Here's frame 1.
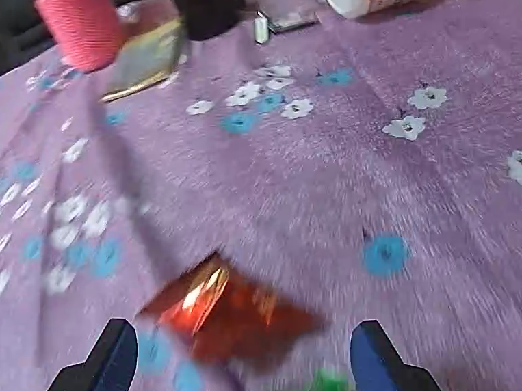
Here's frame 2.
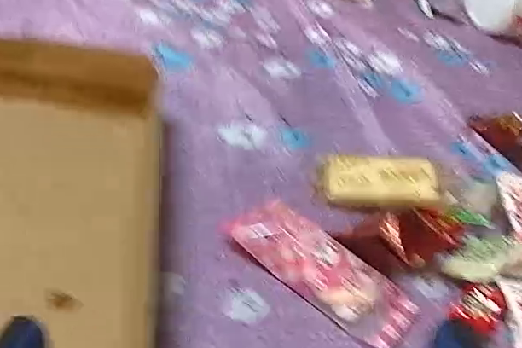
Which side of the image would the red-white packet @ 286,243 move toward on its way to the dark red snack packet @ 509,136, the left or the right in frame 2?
Right.
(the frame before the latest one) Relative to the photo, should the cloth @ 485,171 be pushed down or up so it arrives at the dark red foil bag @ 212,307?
Down.
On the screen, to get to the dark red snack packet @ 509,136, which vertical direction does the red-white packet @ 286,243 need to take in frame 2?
Up.
